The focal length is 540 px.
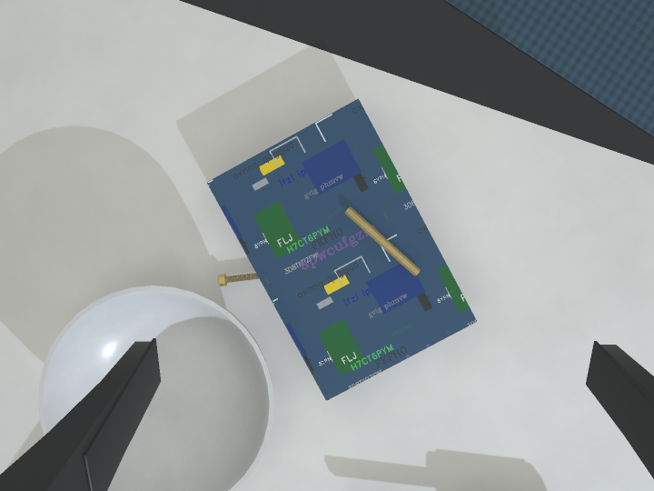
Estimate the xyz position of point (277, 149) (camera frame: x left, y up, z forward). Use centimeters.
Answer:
(3.3, 6.5, 36.8)

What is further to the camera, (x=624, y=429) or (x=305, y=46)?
(x=305, y=46)

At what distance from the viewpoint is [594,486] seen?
1.303ft

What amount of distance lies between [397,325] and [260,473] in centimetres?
15.2

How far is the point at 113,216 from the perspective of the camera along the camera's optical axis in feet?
1.29

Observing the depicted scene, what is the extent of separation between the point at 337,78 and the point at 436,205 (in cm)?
11.4

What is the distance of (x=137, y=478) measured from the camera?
0.38 m

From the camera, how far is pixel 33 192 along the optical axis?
394 mm

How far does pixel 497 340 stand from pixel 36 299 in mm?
336

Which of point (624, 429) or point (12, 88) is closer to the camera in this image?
point (624, 429)

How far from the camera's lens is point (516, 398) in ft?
1.29

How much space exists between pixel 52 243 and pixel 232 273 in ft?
0.44

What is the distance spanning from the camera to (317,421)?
39.9 centimetres

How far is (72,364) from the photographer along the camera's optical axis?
36.9 centimetres

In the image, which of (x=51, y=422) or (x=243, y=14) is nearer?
(x=51, y=422)

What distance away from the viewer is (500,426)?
396mm

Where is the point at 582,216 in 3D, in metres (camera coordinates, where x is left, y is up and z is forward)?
(-0.182, 0.020, 0.387)
